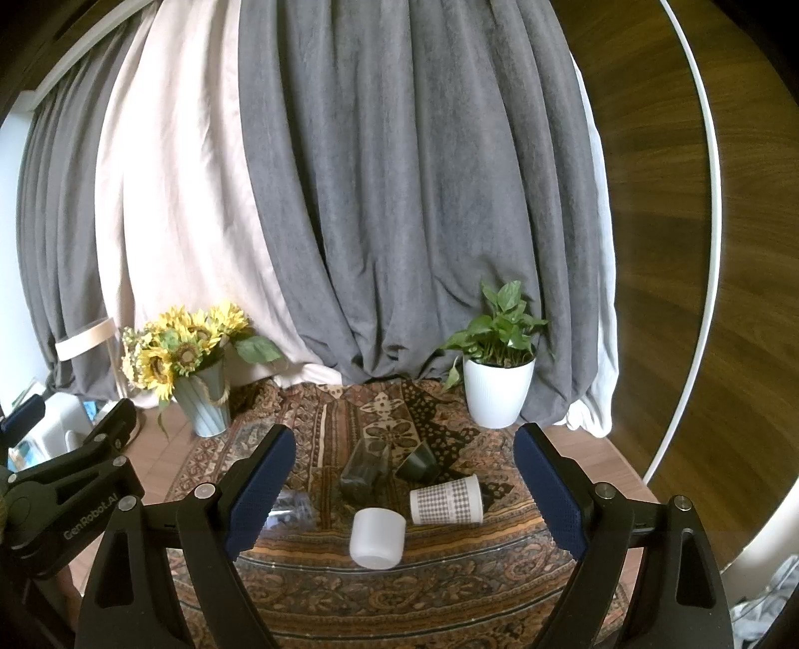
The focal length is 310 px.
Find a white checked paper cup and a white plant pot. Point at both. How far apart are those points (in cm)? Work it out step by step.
White checked paper cup: at (456, 501), depth ≈ 36.3 cm
White plant pot: at (495, 391), depth ≈ 53.9 cm
Difference in the image plane ≈ 15.5 cm
Depth difference = 53.9 - 36.3 = 17.6 cm
Straight-line distance = √(difference in the image plane² + depth difference²) = √(15.5² + 17.6²) = 23.5 cm
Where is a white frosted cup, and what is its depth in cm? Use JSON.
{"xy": [378, 530], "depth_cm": 31.7}
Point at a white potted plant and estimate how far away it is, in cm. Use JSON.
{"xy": [498, 350], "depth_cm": 54.3}
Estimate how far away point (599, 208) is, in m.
0.446
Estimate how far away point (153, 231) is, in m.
0.492
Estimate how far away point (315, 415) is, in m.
0.652
